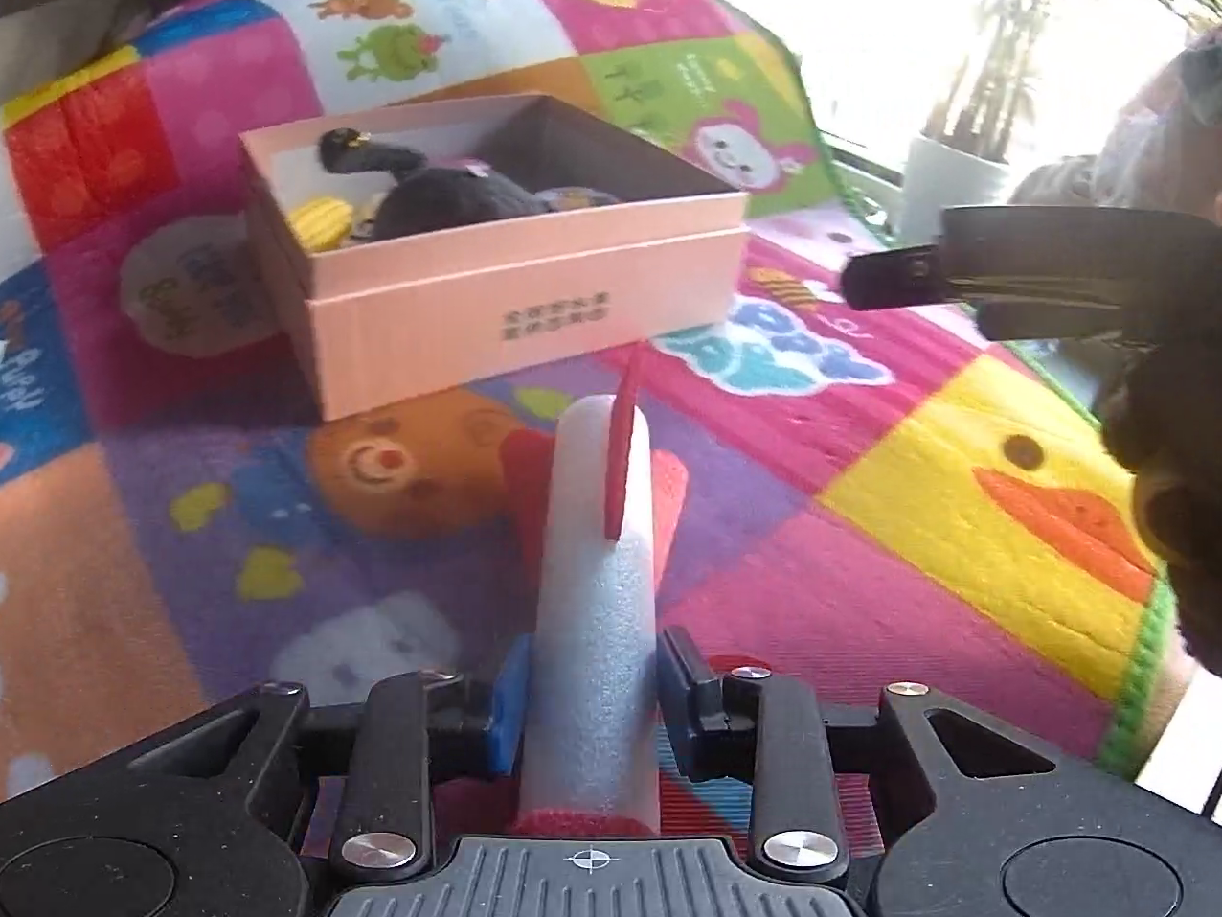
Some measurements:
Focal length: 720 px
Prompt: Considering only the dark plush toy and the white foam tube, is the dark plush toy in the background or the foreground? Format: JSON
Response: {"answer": "the background"}

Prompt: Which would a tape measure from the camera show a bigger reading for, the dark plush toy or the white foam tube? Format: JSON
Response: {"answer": "the dark plush toy"}

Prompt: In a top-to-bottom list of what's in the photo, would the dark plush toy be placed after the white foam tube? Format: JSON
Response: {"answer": "no"}

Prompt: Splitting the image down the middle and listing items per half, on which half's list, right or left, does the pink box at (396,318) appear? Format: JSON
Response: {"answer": "left"}

